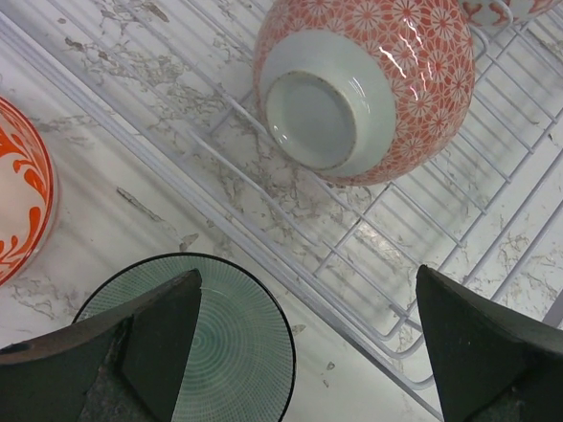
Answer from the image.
i need the depth for the orange floral bowl at column 29, row 184
Options: 22 centimeters | 15 centimeters
=> 22 centimeters
Forward gap along the gripper's pointing direction between gripper tips and the orange-and-white patterned bowl at column 365, row 81? A rough figure will do.
=> 6 centimeters
am I lined up on the orange-and-white patterned bowl at column 365, row 81 to within 3 centimeters
Options: No | Yes
=> No
What's the sideways correction so the jaws line up with the orange floral bowl at column 29, row 184?
Options: left by 16 centimeters | right by 16 centimeters
=> left by 16 centimeters
